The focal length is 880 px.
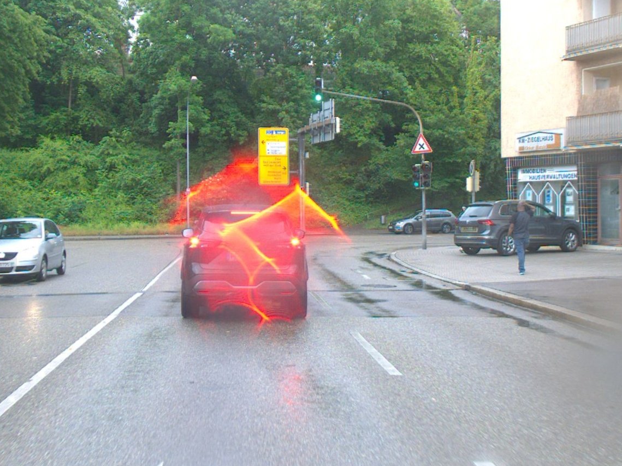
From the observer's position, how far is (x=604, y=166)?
30475 mm

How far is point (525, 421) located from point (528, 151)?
26910 mm

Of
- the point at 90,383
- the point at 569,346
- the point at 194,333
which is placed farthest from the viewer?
the point at 194,333

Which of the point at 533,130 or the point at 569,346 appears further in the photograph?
the point at 533,130

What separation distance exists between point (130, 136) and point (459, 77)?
85.1 feet

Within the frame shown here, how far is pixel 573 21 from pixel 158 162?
39084mm

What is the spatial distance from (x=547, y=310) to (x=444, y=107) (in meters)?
49.2

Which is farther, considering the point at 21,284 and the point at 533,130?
the point at 533,130

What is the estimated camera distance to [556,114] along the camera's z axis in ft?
102

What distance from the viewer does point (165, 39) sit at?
57290 millimetres

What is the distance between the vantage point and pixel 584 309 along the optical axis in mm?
13003

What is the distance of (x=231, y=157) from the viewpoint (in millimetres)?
62468

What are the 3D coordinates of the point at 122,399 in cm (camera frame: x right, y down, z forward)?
(-155, 130, 719)

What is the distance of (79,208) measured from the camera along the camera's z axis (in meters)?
57.3

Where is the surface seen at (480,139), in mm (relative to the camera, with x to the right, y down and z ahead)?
(12024, -6368, 63372)

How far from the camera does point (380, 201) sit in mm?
66230

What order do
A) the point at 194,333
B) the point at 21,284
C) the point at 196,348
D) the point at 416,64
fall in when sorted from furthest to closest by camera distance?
the point at 416,64 > the point at 21,284 > the point at 194,333 > the point at 196,348

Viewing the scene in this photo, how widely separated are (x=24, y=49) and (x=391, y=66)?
4358cm

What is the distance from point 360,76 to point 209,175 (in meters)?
14.0

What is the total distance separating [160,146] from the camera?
69.7 meters

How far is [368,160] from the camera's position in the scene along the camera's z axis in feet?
221

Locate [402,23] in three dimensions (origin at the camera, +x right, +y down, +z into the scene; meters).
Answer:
(7.21, -15.70, 69.45)

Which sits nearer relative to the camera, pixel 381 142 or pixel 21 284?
pixel 21 284
